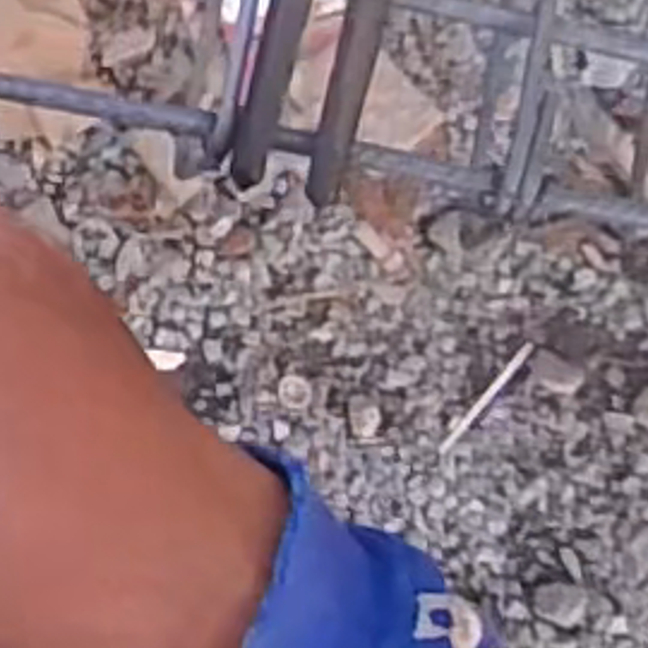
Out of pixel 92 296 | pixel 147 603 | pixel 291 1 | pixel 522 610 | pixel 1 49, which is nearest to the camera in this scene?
pixel 147 603

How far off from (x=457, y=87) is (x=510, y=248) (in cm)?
8.8

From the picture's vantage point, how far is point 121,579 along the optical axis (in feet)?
0.754

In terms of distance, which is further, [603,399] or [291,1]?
[603,399]

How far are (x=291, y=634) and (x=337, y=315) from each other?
0.485m

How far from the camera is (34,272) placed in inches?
10.01

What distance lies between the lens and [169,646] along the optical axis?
0.232 meters

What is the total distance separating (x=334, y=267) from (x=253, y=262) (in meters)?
0.043

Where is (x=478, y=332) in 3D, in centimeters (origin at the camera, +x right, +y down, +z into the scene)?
(8.0, 0.4, 73.3)

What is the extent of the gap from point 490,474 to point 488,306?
8.7cm

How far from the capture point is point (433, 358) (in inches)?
28.65

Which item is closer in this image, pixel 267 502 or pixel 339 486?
pixel 267 502

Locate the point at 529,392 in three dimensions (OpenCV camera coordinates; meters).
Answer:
(0.106, 0.036, 0.737)

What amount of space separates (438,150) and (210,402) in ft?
0.570

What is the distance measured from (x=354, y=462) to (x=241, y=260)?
120 mm

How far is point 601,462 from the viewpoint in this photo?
0.745 meters

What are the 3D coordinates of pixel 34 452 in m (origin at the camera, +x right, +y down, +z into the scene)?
(-0.049, 0.022, 0.230)

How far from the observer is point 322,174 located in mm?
500

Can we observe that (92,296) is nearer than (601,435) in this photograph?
Yes

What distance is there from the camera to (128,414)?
0.247 m

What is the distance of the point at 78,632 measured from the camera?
22.9 cm

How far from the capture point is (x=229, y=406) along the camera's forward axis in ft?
2.317

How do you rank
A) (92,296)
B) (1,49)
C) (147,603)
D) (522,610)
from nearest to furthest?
(147,603) < (92,296) < (1,49) < (522,610)
